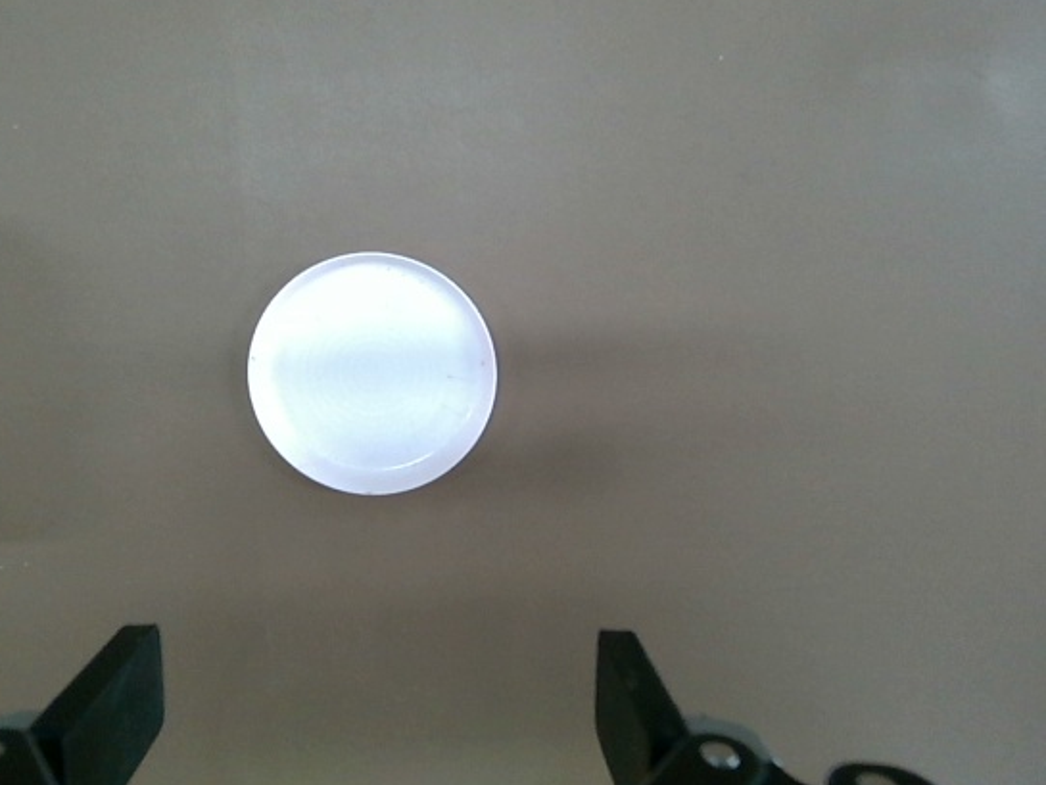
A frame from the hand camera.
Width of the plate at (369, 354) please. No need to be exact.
19 cm.
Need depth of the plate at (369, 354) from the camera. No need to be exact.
57 cm.
